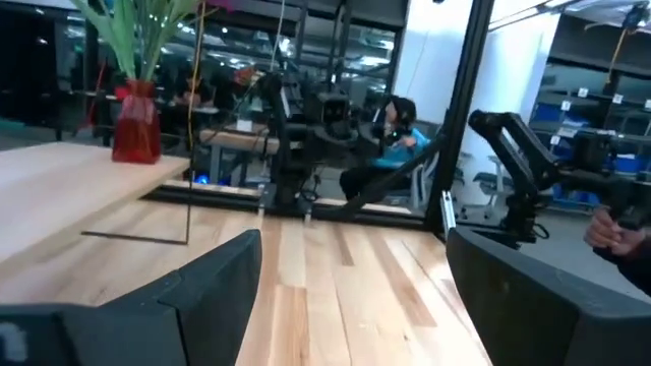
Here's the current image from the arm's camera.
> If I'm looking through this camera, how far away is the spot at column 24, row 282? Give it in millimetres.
402 mm
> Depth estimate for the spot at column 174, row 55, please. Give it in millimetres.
4048 mm
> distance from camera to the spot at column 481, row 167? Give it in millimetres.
4036 mm
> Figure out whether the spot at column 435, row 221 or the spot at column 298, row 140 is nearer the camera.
the spot at column 298, row 140
